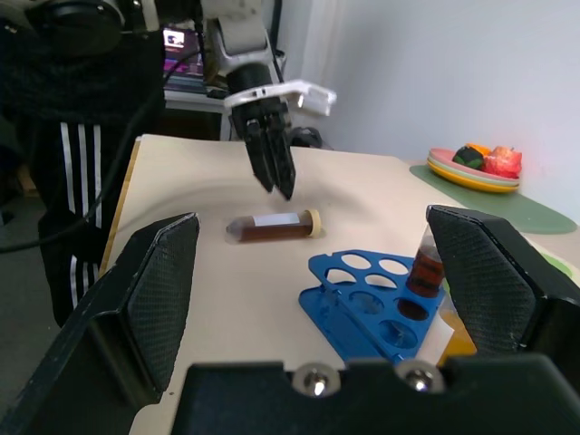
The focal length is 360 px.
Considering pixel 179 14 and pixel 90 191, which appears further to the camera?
pixel 90 191

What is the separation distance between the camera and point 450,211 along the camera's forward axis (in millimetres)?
94

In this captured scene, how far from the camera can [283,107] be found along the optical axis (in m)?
0.373

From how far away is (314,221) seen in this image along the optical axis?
42.4 centimetres

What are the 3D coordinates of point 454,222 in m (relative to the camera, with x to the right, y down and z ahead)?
(0.042, 0.002, 0.090)

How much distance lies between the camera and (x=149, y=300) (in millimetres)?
68

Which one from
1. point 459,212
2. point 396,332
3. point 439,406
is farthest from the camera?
point 396,332

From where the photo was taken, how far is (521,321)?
0.214 ft

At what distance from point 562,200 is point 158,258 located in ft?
2.763

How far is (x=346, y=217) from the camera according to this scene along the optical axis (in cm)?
51.1

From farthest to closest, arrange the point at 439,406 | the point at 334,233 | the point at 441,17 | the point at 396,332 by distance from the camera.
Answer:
1. the point at 441,17
2. the point at 334,233
3. the point at 396,332
4. the point at 439,406

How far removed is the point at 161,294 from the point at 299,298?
261 millimetres

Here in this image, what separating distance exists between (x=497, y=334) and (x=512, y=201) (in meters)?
0.769

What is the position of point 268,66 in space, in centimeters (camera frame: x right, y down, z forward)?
(-2.0, -15.9, 38.0)

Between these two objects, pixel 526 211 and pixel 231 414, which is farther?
pixel 526 211

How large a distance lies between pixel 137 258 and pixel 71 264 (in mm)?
888

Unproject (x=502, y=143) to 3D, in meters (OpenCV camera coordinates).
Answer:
(0.488, -0.164, 0.809)

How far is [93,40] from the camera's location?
0.290 meters

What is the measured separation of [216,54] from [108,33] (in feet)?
0.349

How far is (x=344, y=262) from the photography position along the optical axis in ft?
1.043

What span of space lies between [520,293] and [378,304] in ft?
0.728

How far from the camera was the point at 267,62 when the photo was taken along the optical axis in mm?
377

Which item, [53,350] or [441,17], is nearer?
[53,350]
